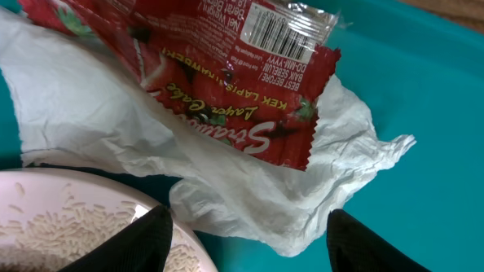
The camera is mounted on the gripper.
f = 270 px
Input: how far is the white plate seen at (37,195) off the gripper centerline, left or right? Use centimeters. Positive means right.
Output: -10.6
Input: Give the horizontal offset in the image from the fingertips to the small red wrapper. Use centimeters. Positive means right.
Output: -1.1
Input: Looking down the gripper's axis, how far ahead of the tips is the small red wrapper? Use centimeters.
Output: 4.4
Input: How deep is the white plate relative to the fingertips, in the gripper's pointing direction? Use centimeters.
Output: 3.2
Input: wrist camera vertical offset from the gripper axis to the small red wrapper
Use centimeters. Positive means down.
Output: -5.1
